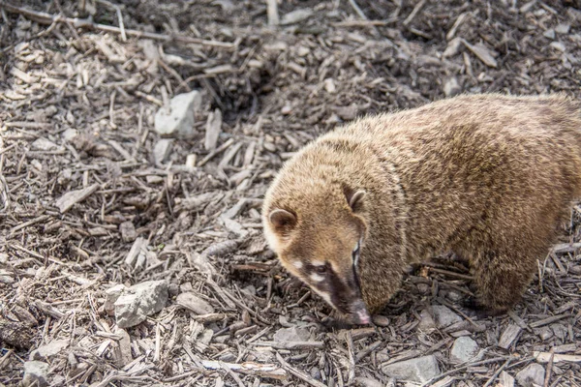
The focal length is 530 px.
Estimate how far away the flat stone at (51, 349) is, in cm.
411.3
